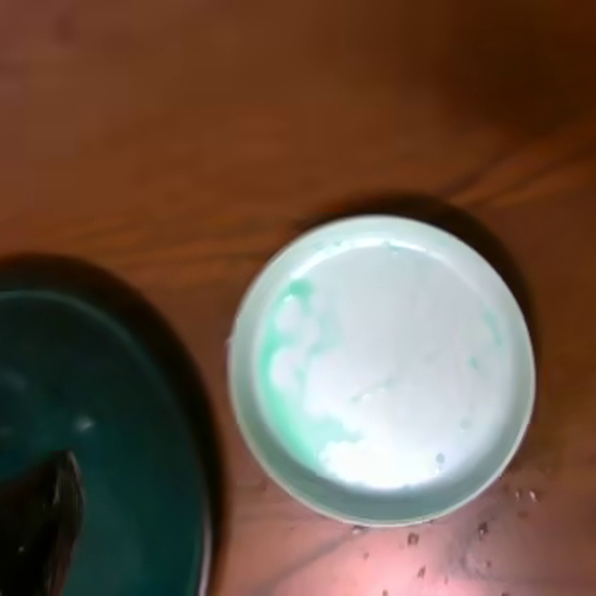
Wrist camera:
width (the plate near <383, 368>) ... 7 in.
